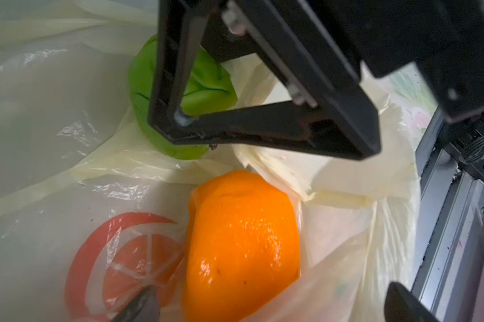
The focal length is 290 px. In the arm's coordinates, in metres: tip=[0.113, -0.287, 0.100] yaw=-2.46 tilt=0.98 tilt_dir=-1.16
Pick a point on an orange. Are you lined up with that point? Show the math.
Orange: pixel (244, 245)
Where the gripper would land if lowered vertically: (235, 295)
Error right in the image ≈ 0.002 m
Error up in the image ≈ 0.019 m
Image right, in the arm's axes = (cos(yaw), sin(yaw)) = (cos(-2.46), sin(-2.46)) = (-0.777, -0.630)
Image up, in the arm's axes = (-sin(yaw), cos(yaw)) = (0.630, -0.777)
Move = error right · image right + error up · image up = 0.002 · (-0.777, -0.630) + 0.019 · (0.630, -0.777) = (0.010, -0.016) m
Target = tip + move = (0.113, -0.287) + (0.010, -0.016) = (0.123, -0.303) m
Distance to move = √(0.010² + (-0.016)²) = 0.019 m
Lined up (within 0.02 m)? 0.019 < 0.02, so yes
